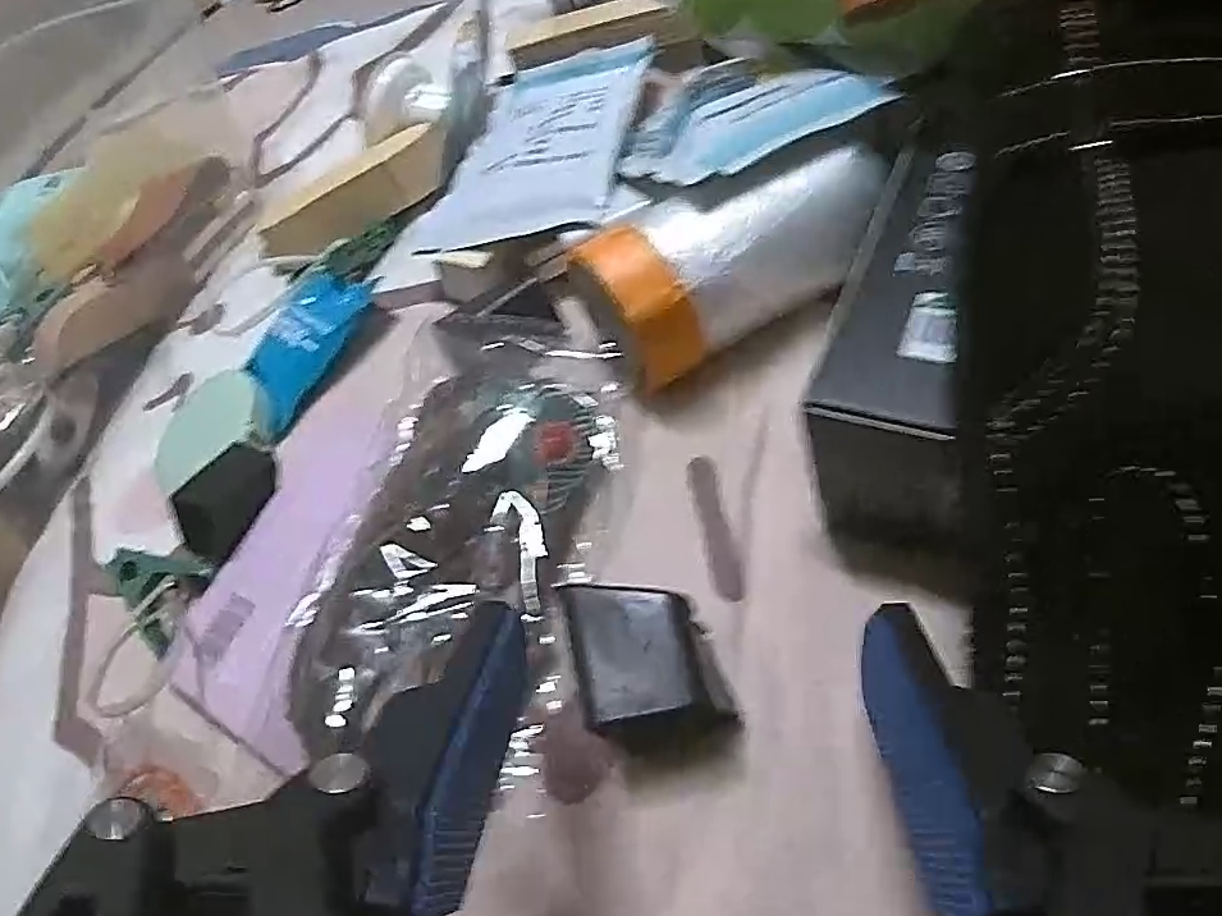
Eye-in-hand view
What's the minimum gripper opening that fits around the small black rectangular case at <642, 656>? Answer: 1.0 inches
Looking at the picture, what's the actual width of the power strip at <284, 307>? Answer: Not in this picture
